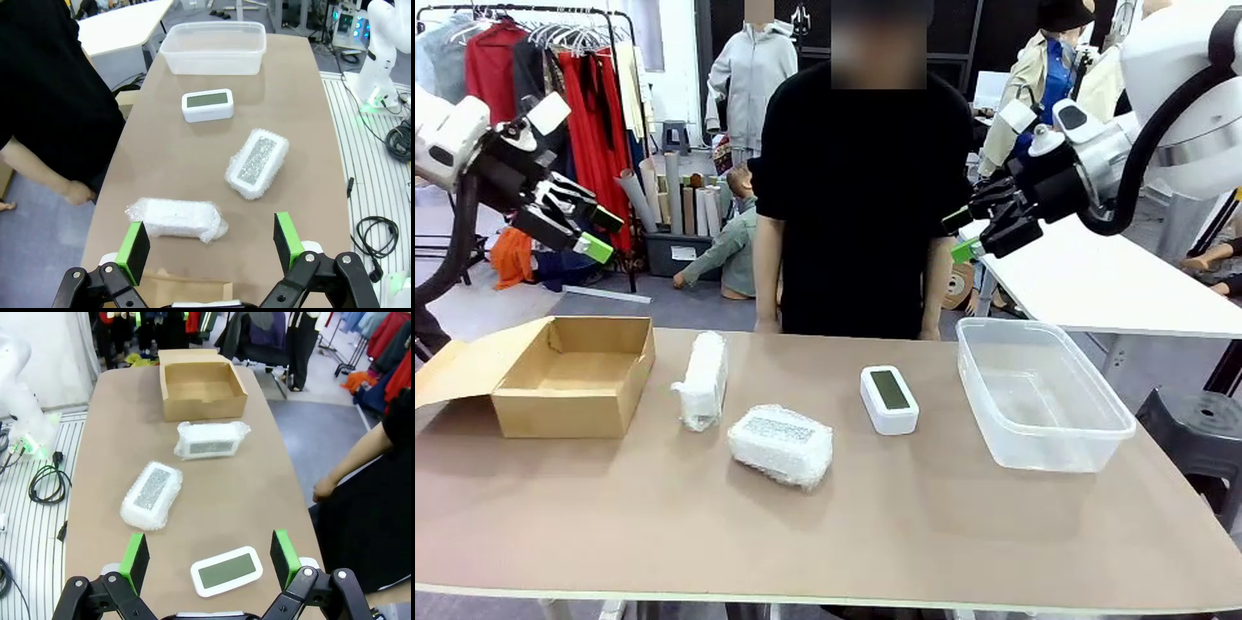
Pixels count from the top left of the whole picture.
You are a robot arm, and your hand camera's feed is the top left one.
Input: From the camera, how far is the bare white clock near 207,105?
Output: 598 mm.
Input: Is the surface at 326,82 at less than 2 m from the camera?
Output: Yes.
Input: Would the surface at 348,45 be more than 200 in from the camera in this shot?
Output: No.
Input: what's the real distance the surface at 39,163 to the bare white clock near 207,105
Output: 509 mm.
